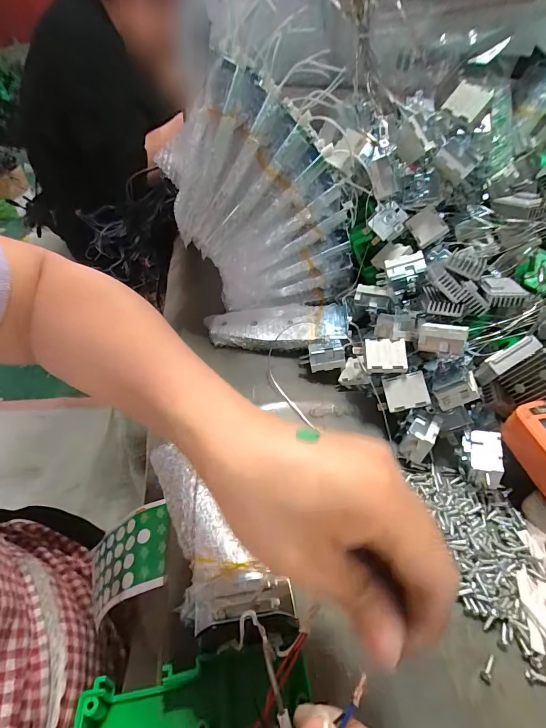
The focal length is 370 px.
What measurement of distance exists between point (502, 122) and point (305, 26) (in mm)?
261

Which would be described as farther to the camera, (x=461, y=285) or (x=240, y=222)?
(x=240, y=222)

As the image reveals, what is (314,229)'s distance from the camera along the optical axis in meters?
0.402

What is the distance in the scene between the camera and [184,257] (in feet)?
1.889

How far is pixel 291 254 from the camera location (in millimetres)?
416

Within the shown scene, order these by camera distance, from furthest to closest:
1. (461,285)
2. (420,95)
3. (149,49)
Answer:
1. (149,49)
2. (420,95)
3. (461,285)

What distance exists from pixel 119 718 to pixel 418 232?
445mm

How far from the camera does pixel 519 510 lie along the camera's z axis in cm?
28.7

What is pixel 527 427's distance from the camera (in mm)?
271

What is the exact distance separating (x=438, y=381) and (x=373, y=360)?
0.056 meters

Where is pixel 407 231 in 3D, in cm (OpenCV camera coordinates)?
(14.9, -14.7, 40.9)

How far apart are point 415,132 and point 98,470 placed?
1172 millimetres

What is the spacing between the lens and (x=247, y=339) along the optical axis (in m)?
0.406

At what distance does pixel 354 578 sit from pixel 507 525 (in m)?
0.204

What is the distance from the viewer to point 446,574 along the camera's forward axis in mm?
133

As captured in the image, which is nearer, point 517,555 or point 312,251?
point 517,555

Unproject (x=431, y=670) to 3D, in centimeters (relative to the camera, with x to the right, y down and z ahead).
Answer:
(9.3, 18.0, 21.6)

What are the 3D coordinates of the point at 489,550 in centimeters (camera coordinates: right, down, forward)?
(15.5, 13.3, 26.3)

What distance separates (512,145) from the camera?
0.452 metres

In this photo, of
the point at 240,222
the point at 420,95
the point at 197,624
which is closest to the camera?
the point at 197,624

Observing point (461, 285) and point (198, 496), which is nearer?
point (198, 496)

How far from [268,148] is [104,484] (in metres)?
1.086

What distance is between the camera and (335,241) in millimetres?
420
